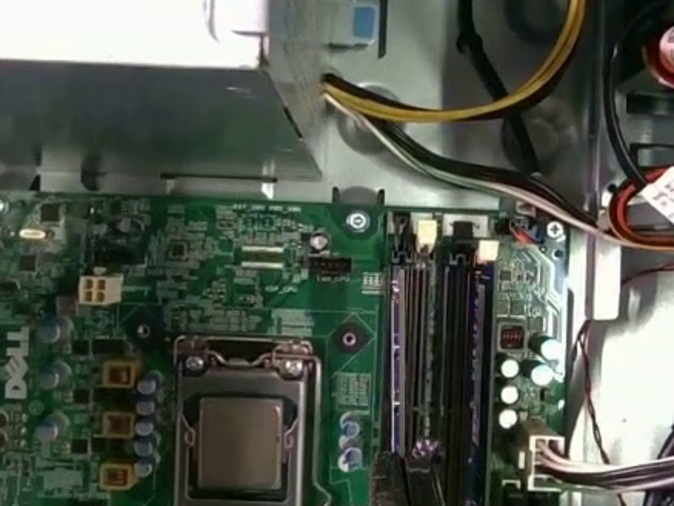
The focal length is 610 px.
Compute the depth of the point at 74,345 in camera coordinates. Round it.
=> 0.23 m.
What is the depth value of the point at 208,349? Round it.
=> 0.22 m.
depth from camera for the point at 360,2
Round it.
=> 0.23 m.
